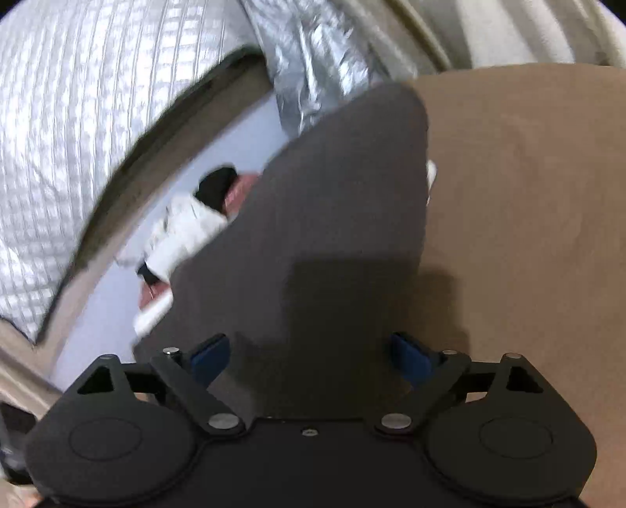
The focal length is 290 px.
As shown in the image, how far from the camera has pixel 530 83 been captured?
0.25 metres

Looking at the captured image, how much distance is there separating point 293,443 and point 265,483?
0.01 meters

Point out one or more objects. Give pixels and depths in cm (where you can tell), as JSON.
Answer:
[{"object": "grey garment", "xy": [333, 235]}, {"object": "brown table", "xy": [528, 219], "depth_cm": 16.6}]

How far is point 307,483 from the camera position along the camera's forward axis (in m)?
0.04

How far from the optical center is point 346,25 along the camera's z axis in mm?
689

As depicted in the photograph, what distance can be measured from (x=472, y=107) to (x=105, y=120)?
77.4 cm

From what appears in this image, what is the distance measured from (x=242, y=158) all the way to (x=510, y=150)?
0.79 meters

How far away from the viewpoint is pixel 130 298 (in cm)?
77.2

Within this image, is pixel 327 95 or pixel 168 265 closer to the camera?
pixel 168 265

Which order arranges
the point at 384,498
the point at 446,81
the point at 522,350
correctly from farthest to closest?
the point at 446,81 > the point at 522,350 > the point at 384,498

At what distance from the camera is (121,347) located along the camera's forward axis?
2.591 feet

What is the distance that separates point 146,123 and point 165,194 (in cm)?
25.6

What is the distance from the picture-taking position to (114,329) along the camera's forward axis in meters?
0.77

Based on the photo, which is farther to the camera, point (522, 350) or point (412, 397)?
point (522, 350)

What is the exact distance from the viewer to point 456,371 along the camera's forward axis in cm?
7.6

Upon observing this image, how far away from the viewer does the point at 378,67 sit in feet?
2.61

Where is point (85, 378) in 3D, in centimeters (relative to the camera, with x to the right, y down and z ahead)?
(-6.8, 3.2, 6.2)

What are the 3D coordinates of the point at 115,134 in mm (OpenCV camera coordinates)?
(-488, -336, 523)
